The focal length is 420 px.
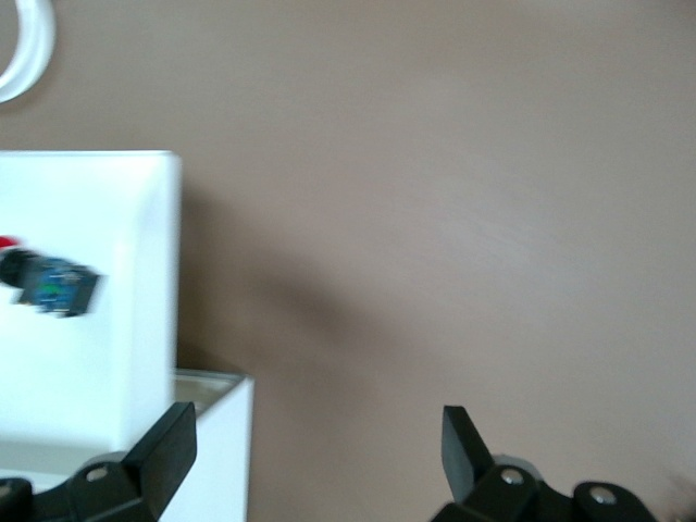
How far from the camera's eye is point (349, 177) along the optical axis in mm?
435

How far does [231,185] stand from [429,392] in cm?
30.2

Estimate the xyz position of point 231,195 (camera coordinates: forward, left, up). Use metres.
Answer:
(0.452, 0.128, 0.072)

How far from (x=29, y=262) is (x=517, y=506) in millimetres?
359

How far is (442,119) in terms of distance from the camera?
420mm

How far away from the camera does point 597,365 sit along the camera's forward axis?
413 mm

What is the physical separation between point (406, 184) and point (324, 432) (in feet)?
0.908

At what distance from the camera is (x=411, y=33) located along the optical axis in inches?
16.54

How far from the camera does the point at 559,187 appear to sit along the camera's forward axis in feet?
1.344

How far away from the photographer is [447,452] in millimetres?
141

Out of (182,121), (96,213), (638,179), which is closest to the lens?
(96,213)

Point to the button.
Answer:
(8, 241)

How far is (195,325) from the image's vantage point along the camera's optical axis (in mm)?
464

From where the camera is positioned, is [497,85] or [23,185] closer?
[23,185]

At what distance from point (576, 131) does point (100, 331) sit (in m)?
0.462

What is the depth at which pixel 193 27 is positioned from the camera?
44.8 centimetres

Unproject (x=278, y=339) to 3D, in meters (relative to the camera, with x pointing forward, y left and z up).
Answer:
(0.453, 0.077, -0.083)

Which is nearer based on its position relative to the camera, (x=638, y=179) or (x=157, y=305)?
(x=157, y=305)

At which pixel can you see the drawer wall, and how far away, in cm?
(153, 272), 32.7 cm
